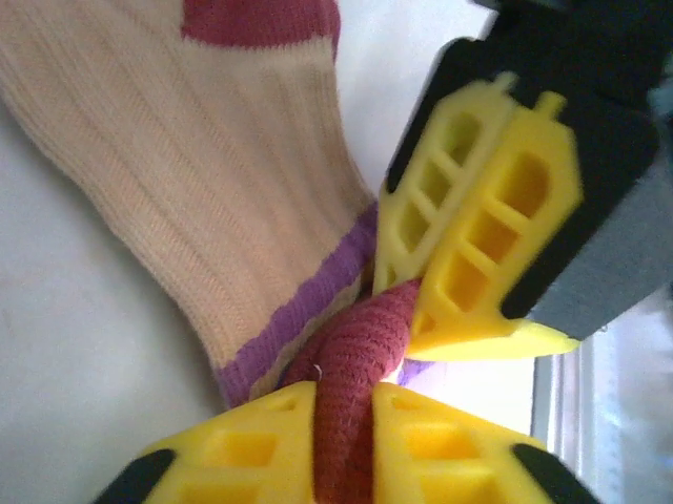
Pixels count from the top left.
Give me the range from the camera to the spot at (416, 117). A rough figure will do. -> The distance between the lens and the spot at (416, 117) is 10 cm.
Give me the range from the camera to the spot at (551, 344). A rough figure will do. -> The distance between the lens and the spot at (551, 344) is 9 cm.
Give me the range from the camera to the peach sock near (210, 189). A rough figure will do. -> The distance between the lens and the peach sock near (210, 189) is 11 cm.
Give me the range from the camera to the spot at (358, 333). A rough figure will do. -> The distance between the lens and the spot at (358, 333) is 9 cm.
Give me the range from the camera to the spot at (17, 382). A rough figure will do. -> The distance between the lens and the spot at (17, 382) is 7 cm.
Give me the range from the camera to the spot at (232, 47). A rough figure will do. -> The distance between the lens and the spot at (232, 47) is 12 cm.
